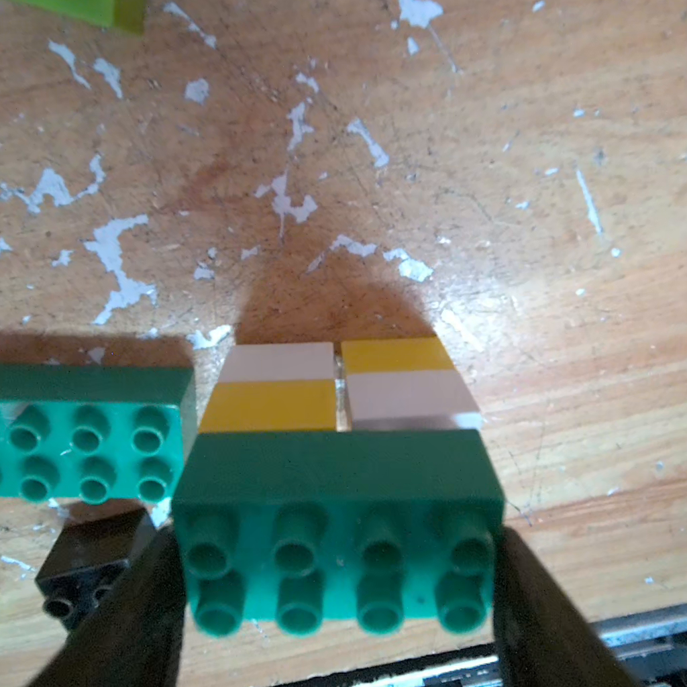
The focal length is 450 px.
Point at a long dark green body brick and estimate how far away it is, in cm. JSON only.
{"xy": [327, 526], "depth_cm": 8.5}
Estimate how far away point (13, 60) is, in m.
0.111
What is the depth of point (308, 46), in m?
0.114
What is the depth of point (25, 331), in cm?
13.5
